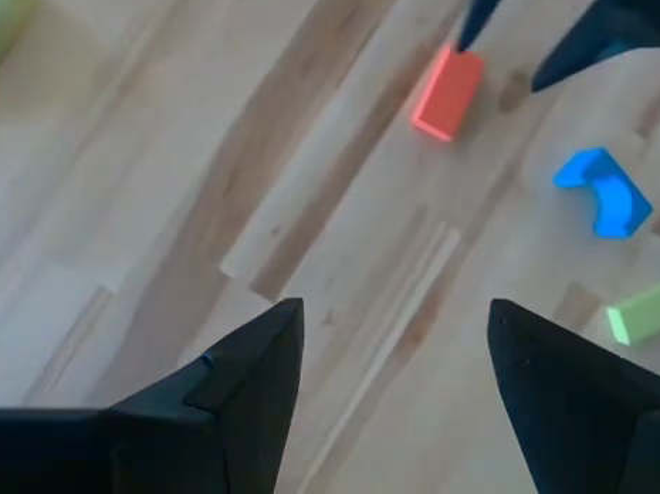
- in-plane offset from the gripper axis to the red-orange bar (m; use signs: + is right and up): 0.048, 0.043
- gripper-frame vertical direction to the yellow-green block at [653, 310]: down
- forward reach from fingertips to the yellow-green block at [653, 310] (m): 0.214
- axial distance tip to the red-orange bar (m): 0.231
